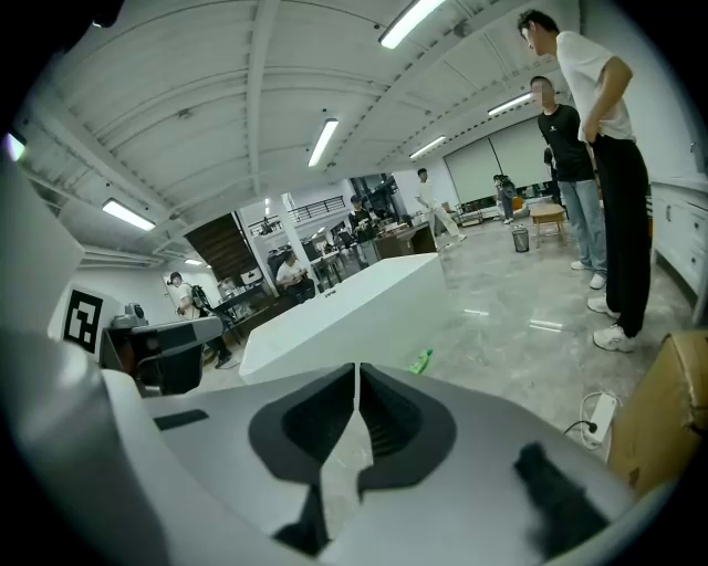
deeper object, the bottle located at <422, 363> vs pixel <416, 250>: Pixel <416, 250>.
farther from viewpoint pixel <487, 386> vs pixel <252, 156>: Pixel <252, 156>.
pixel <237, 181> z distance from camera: 8 feet.
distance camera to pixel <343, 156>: 11 feet.
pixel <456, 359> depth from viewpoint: 3 feet.
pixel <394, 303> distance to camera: 3 feet.
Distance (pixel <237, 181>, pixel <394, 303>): 11 feet.
